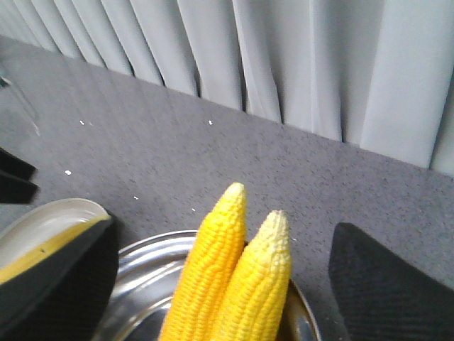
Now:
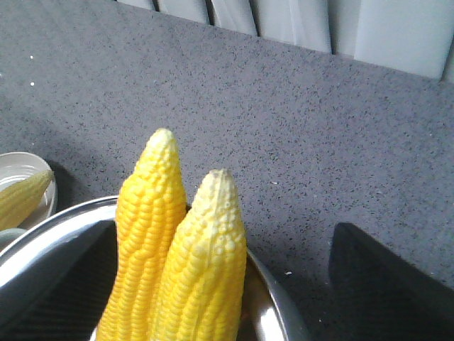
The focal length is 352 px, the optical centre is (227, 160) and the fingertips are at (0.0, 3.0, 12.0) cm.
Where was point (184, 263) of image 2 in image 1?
[251, 271]
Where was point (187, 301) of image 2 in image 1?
[251, 298]
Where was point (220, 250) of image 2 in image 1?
[277, 263]
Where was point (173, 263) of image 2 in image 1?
[243, 271]
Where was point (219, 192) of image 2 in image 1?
[279, 224]
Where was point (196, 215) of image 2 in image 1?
[262, 238]
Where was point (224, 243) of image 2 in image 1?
[279, 259]
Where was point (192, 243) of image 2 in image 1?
[258, 257]
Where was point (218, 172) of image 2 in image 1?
[278, 211]
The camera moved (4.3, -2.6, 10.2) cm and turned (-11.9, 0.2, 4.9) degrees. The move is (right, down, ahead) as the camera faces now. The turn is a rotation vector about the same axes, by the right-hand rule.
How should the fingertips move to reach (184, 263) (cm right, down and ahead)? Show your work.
Same point in image 1: (251, 271)
Lens distortion: small
Corrected for the turn = (251, 271) rotated by (11.9, -0.2, -4.9) degrees = (255, 192)
Shift in x = 255 - 184 = 71 px
Pixels from centre = 255 - 227 = 28 px
Depth = (focal length · move right - pixels from centre · move ahead) / shift = (352 · 4.3 - 28 · 10.2) / 71 = (1513.6 - 285.6) / 71 = 1228 / 71 = 17.3 cm
Right of the camera = (x - centre x) · depth / focal length = (184 - 227) · 17.3 / 352 = -2.1 cm
Down from the camera = (y - centre y) · depth / focal length = (263 - 160) · 17.3 / 352 = 5.1 cm
Offset = (right, down, depth) - fingertips = (-2.1, 5.1, 17.3) - (0.0, 3.0, 12.0) = (-2.1, 2.1, 5.3) cm
Between the fingers? no
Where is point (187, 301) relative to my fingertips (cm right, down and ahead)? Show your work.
Same point in image 1: (251, 298)
Lens distortion: small
Corrected for the turn = (251, 298) rotated by (11.9, -0.2, -4.9) degrees = (256, 217)
Shift in y = 217 - 301 = -84 px
Pixels from centre = 217 - 160 = 57 px
Depth = (focal length · move down - pixels from centre · move ahead) / shift = (352 · (-2.6) - 57 · 10.2) / (-84) = (-915.2 - 581.4) / (-84) = -1496.6 / (-84) = 17.8 cm
Right of the camera = (x - centre x) · depth / focal length = (187 - 227) · 17.8 / 352 = -2.0 cm
Down from the camera = (y - centre y) · depth / focal length = (301 - 160) · 17.8 / 352 = 7.1 cm
Offset = (right, down, depth) - fingertips = (-2.0, 7.1, 17.8) - (0.0, 3.0, 12.0) = (-2.0, 4.1, 5.8) cm
Between the fingers? no
